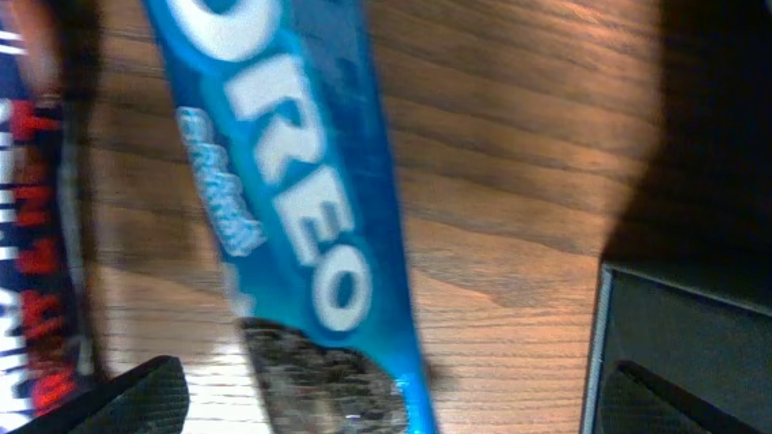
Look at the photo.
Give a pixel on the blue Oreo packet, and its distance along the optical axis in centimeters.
column 298, row 185, 9 cm
